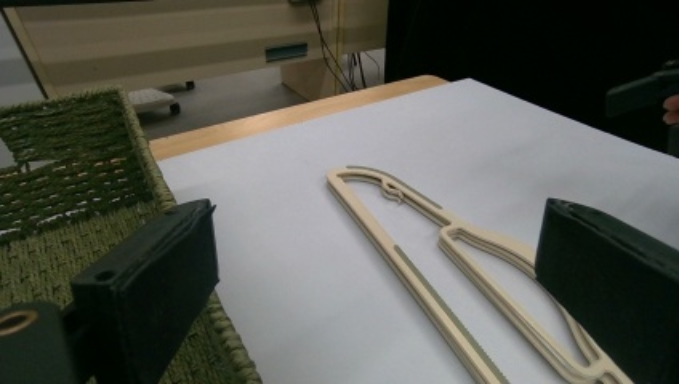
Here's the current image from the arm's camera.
I'd like the distance from the camera to the spot at x=119, y=186. (in millimeters) Answer in JSON.
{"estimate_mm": 339}
Verify: the spot at x=405, y=76 has smaller depth from the camera than the spot at x=287, y=76. Answer in JSON.
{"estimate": true}
How big is the depth gap between the spot at x=478, y=85 and the spot at x=7, y=284, in millimeters? Answer in JSON.
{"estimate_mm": 405}
So how far away from us is the spot at x=197, y=356 in this picture, in millimeters? Answer in JSON.
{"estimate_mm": 233}
Find the distance between the spot at x=276, y=287 and the camera. (in millimeters) Answer in JSON.
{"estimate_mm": 287}
